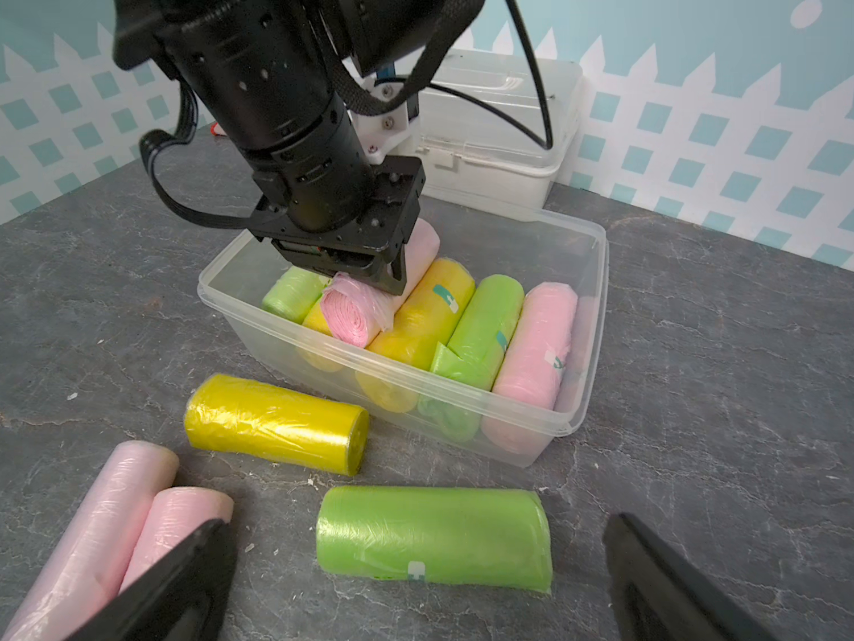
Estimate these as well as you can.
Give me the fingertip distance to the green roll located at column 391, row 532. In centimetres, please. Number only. 15
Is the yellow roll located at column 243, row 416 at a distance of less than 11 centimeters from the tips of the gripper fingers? No.
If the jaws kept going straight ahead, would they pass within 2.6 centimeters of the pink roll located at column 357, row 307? No.
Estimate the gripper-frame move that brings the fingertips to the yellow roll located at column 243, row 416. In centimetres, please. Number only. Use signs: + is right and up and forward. (-13, -9, 16)
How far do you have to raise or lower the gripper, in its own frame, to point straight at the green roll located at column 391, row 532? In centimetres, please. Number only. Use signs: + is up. -12
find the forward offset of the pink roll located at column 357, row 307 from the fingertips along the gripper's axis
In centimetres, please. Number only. 20
